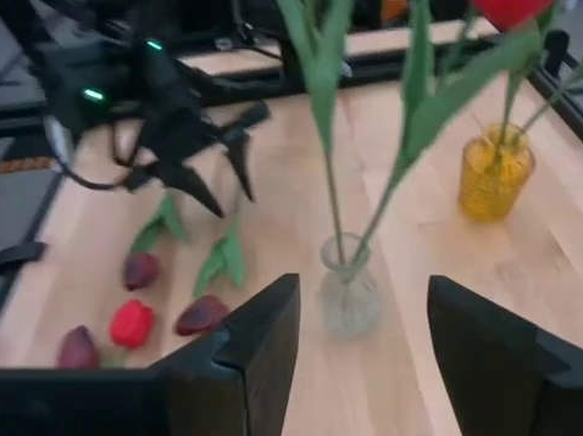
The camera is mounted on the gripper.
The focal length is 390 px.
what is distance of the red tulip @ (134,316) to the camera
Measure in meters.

0.373 meters

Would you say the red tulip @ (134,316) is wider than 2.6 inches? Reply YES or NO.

NO

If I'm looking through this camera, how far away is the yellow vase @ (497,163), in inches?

15.9 inches

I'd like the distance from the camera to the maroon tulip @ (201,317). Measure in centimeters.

36.4 centimeters

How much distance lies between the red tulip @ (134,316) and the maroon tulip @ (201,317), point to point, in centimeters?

6.8 centimeters

